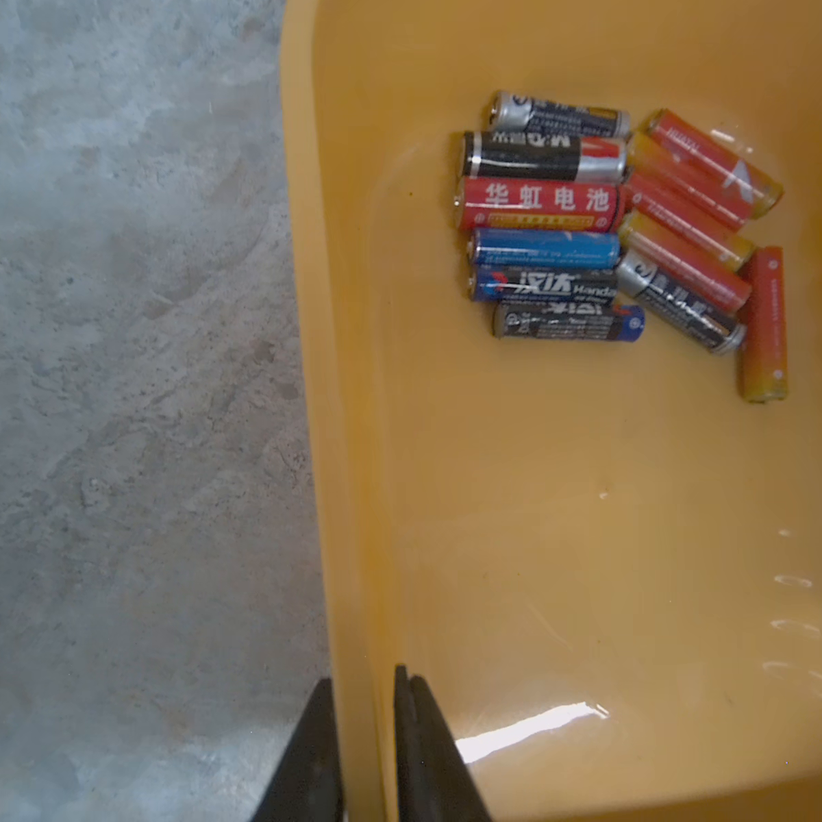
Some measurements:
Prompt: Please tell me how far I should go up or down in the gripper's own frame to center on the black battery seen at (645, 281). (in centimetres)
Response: up: 6.0 cm

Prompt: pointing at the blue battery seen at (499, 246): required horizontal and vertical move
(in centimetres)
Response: right: 3.7 cm, up: 7.0 cm

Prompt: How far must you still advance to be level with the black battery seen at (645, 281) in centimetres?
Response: 8.9 cm

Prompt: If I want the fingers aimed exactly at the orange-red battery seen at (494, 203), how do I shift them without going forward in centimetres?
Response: right: 3.6 cm, up: 8.1 cm

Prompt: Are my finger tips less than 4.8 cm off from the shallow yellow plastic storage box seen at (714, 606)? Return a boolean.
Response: false

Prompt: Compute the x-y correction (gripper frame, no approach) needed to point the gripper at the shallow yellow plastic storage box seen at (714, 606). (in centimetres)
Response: right: 10.6 cm, down: 2.5 cm

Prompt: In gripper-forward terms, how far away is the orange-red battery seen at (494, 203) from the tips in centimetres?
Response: 9.3 cm

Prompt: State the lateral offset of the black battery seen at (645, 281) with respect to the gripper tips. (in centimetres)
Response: right: 8.6 cm

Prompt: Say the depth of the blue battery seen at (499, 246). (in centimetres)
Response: 14.0 cm

